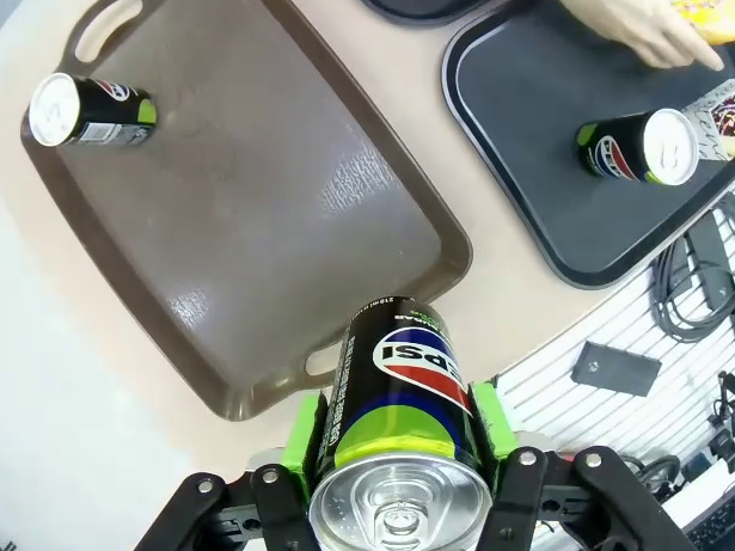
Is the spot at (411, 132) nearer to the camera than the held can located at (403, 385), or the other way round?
held can located at (403, 385)
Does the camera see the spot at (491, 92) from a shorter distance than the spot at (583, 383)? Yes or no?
Yes.
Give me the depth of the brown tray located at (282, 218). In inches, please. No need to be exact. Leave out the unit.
14
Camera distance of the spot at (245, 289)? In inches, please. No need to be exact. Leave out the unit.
15
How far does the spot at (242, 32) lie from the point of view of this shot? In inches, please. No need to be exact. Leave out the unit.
13
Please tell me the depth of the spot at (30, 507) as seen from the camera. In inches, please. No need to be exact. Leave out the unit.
19
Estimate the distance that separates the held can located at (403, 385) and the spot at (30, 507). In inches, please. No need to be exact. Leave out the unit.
31
